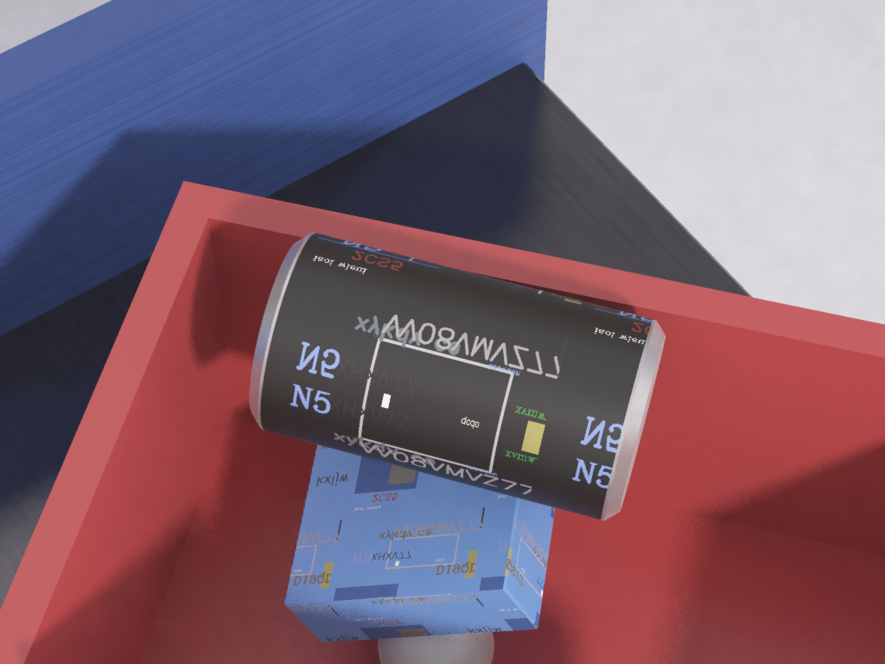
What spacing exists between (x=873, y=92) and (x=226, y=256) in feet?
4.375

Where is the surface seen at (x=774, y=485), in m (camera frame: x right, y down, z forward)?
(0.118, 0.054, 0.845)

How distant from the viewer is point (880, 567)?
86.0 cm

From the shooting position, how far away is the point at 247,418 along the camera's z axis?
0.899m

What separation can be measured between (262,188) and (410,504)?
212 millimetres

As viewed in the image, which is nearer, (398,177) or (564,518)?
(564,518)

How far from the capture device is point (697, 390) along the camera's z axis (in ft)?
2.663

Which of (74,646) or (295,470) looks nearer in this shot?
(74,646)

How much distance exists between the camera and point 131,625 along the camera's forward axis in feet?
2.683

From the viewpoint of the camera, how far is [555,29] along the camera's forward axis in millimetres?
2110

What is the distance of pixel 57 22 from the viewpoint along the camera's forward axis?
2.117 meters

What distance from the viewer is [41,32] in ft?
6.924

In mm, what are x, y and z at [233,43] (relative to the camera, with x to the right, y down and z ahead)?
(-78, -107, 888)

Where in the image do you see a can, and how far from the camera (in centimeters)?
[455,374], 73.4 centimeters

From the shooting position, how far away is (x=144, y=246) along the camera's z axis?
94.2 centimetres

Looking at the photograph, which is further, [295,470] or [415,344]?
[295,470]

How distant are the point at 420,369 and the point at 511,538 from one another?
0.071m

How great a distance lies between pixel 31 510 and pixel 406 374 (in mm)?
207
